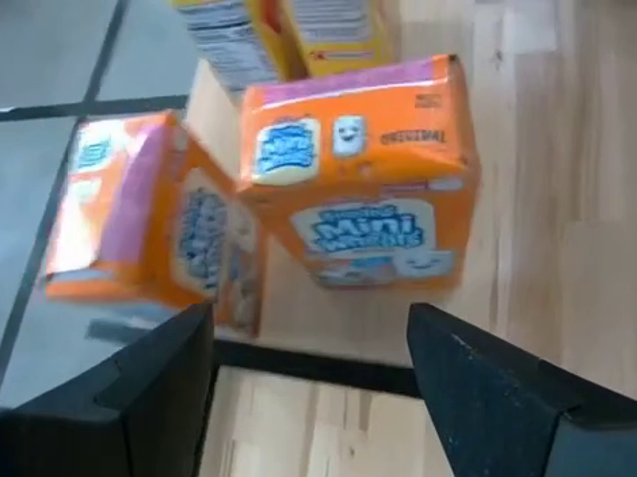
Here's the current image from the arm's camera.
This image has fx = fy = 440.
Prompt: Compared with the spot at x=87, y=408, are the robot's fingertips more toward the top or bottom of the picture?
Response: Top

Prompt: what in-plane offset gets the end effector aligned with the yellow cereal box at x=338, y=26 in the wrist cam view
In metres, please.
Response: Right: 0.018 meters / up: 0.083 meters

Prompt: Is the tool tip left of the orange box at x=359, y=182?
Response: Yes

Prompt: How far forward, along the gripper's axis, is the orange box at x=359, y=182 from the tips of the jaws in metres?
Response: Around 0.034 meters

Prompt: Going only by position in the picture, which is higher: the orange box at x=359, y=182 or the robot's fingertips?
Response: The orange box at x=359, y=182

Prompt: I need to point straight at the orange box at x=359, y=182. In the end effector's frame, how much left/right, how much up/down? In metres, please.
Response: Right: 0.015 meters / up: 0.029 meters

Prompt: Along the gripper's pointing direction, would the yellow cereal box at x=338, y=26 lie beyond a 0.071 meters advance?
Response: Yes

